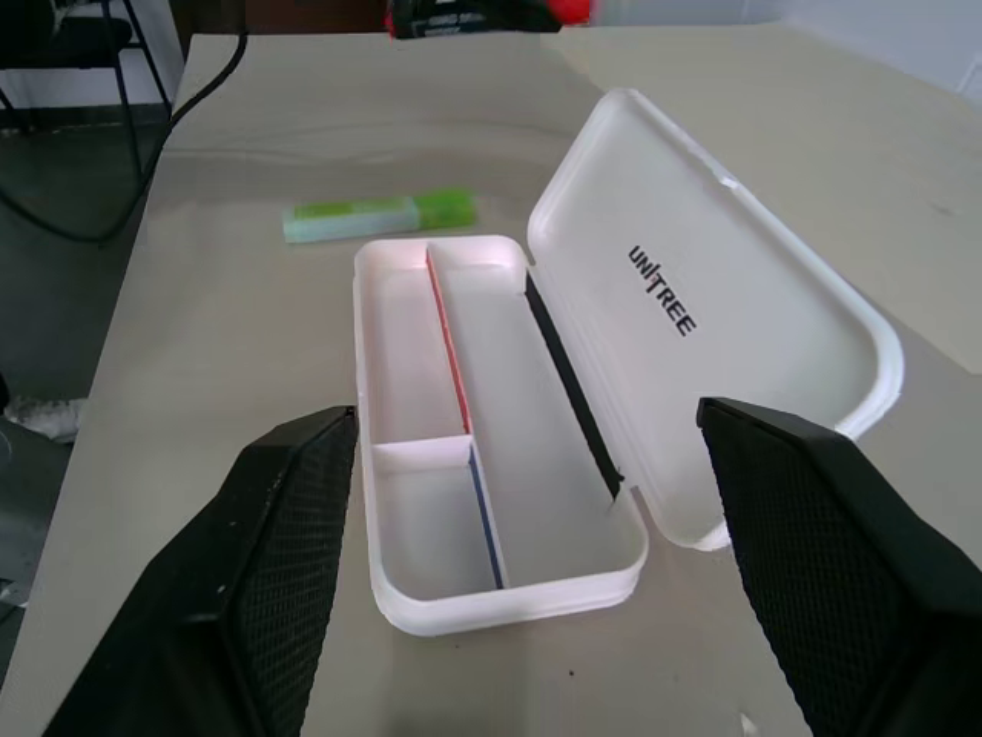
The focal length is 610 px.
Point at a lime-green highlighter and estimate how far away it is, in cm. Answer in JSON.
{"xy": [445, 208], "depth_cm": 35.8}
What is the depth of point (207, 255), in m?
0.32
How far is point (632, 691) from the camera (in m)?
0.17
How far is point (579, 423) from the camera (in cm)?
24.3
